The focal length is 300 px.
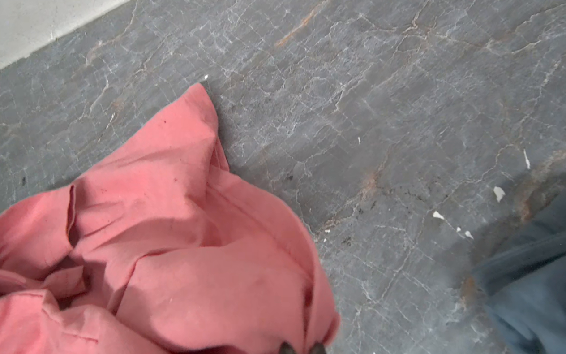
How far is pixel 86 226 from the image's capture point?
31.0 centimetres

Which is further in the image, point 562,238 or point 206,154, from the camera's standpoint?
point 206,154

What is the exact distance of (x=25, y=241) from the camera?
30.7cm

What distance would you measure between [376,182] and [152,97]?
249 mm

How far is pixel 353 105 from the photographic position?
27.2 centimetres

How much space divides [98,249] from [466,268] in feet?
1.047

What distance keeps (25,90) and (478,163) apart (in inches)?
19.78

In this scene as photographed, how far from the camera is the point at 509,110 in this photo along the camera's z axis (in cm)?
23.4

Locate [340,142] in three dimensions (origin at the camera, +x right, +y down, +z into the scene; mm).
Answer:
(51, -28, 264)

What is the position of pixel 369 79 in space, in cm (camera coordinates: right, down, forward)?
(8.1, -8.4, 27.6)

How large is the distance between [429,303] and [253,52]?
27.3cm

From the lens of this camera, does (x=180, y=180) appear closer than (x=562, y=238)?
No

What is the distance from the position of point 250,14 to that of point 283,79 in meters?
0.094

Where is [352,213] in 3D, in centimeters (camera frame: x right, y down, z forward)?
(5.7, 2.9, 24.1)

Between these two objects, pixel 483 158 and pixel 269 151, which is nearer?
pixel 483 158

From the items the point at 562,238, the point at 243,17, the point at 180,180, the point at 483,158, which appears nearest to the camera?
the point at 562,238

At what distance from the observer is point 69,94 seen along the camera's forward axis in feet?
1.217

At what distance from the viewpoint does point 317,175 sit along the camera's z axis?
259 mm

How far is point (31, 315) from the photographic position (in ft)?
0.818

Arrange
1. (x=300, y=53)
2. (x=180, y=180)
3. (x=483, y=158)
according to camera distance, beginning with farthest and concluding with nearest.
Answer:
(x=300, y=53), (x=180, y=180), (x=483, y=158)

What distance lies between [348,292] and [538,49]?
0.250 metres

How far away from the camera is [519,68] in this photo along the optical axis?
242mm

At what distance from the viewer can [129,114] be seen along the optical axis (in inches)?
13.26
